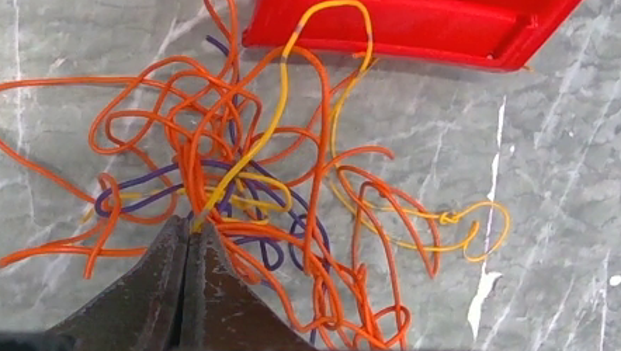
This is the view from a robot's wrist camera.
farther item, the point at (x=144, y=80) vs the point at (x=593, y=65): The point at (x=593, y=65)
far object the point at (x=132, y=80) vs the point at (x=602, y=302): The point at (x=602, y=302)
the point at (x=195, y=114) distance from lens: 235 mm
